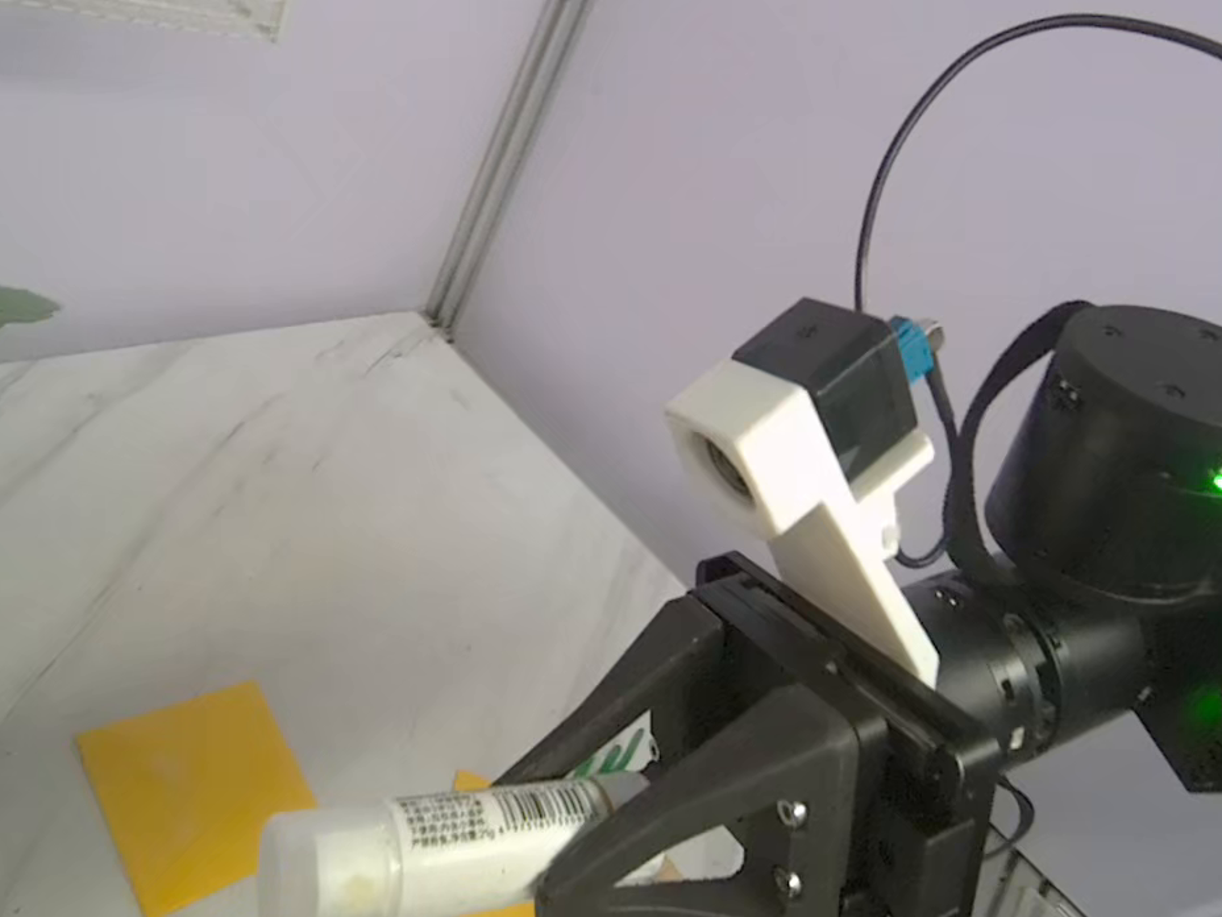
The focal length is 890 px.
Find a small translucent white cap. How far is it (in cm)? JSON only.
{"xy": [328, 883], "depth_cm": 18.5}
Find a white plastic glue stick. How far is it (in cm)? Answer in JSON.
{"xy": [443, 855], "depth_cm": 19.5}
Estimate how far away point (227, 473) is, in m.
0.690
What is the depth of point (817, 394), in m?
0.191
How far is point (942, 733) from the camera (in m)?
0.212
